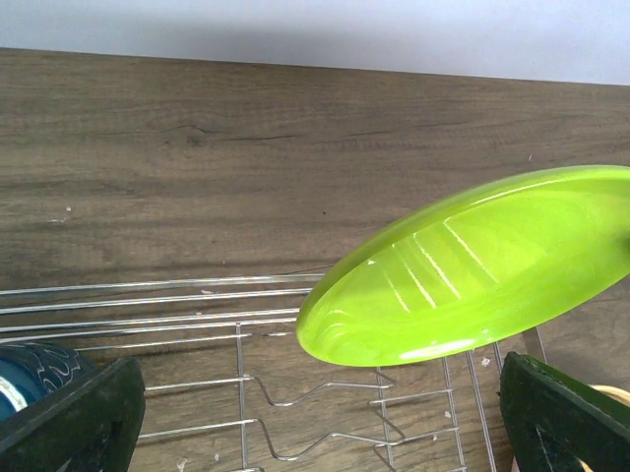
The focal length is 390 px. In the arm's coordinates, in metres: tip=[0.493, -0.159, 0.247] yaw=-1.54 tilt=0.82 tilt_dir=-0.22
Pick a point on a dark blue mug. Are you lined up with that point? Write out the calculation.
Dark blue mug: pixel (30, 379)
Going straight down, the gripper lands at: (246, 380)
Offset right in the picture ≈ -0.110 m
Offset up in the picture ≈ 0.001 m
Picture right, in the arm's axes = (cos(yaw), sin(yaw)) = (cos(-1.54), sin(-1.54)) = (0.031, -1.000)
Picture up, in the arm's axes = (-sin(yaw), cos(yaw)) = (1.000, 0.031)
Move = offset right · picture right + offset up · picture up = -0.110 · (0.031, -1.000) + 0.001 · (1.000, 0.031) = (-0.002, 0.110) m
New position = tip + move = (0.493, -0.159) + (-0.002, 0.110) = (0.491, -0.049) m
Length of the move = √((-0.002)² + 0.110²) = 0.110 m
Lined up (within 0.02 m)? 0.110 ≥ 0.02, so no
